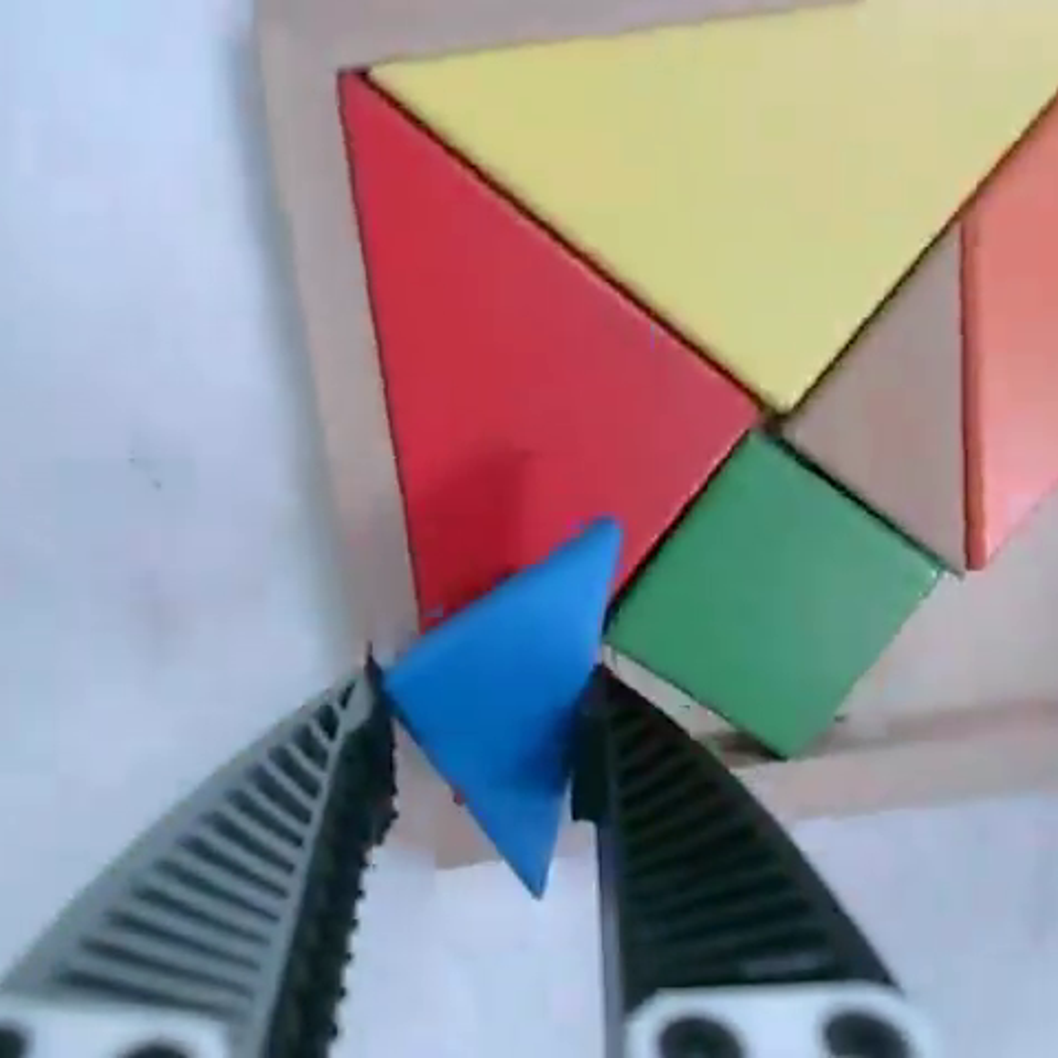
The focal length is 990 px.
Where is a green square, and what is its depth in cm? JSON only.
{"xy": [768, 594], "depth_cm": 13.8}
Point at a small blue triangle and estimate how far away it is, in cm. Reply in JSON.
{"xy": [503, 684], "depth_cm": 11.5}
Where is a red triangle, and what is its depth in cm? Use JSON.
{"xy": [512, 386], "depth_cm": 13.1}
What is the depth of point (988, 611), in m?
0.148
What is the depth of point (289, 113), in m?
0.124
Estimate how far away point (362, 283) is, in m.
0.128
